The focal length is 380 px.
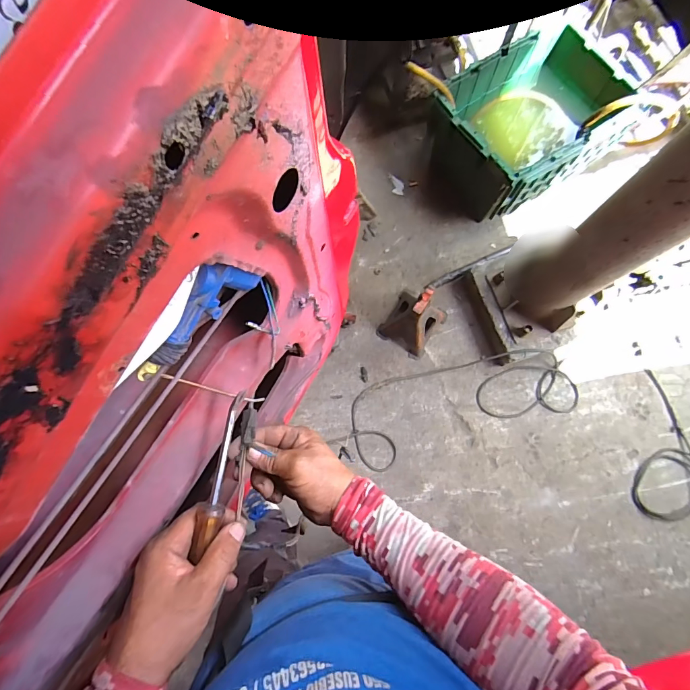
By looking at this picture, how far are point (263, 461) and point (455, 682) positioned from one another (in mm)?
230

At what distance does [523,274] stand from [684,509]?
925mm

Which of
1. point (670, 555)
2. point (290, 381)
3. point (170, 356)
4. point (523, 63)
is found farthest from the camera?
point (523, 63)

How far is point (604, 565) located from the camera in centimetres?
118.7

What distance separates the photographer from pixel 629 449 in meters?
1.289

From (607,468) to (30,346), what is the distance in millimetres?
1560

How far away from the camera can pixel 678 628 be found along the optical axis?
1151 mm

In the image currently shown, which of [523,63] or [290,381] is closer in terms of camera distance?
[290,381]

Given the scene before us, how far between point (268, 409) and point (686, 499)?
4.799 ft

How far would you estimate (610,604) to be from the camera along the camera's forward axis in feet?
3.808

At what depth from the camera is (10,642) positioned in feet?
0.850

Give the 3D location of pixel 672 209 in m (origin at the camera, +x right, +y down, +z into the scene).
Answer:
(0.607, -0.250, 0.704)

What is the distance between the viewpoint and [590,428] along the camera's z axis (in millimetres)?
1318

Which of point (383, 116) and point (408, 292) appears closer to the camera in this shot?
point (408, 292)

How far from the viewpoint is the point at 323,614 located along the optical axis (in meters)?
0.315

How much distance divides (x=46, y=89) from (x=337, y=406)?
49.05 inches

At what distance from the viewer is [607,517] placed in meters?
1.221

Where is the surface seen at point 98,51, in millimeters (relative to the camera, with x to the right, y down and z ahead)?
(-74, -87, 113)

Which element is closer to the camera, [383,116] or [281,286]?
[281,286]

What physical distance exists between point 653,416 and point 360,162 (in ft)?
4.654

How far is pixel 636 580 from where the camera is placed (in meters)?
1.178

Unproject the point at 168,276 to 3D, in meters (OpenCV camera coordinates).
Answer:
(-0.093, -0.036, 0.200)

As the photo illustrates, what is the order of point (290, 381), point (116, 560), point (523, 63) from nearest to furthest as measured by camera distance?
point (116, 560), point (290, 381), point (523, 63)
